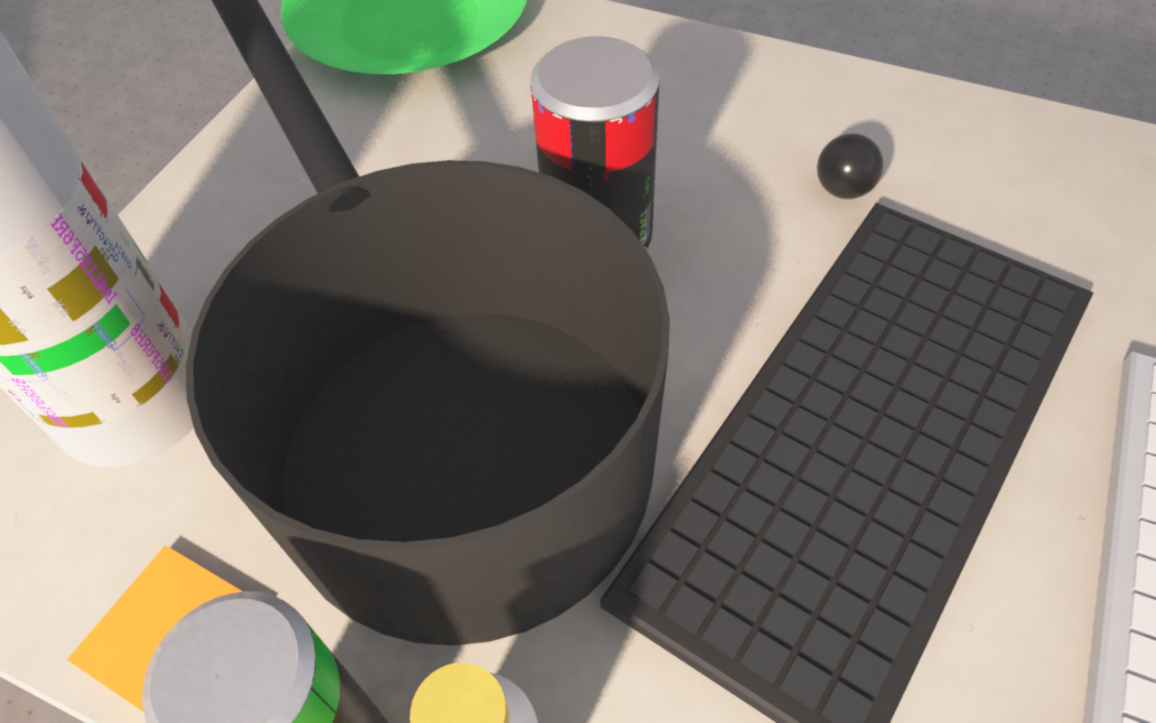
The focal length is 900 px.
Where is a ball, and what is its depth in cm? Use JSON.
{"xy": [850, 166], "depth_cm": 53.7}
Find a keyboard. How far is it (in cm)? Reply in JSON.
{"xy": [853, 476], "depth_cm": 43.6}
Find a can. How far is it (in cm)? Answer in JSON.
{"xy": [600, 124], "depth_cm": 44.3}
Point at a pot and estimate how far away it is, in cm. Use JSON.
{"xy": [432, 380], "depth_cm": 49.4}
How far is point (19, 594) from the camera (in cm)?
43.5
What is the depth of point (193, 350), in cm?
37.2
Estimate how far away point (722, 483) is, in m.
0.437
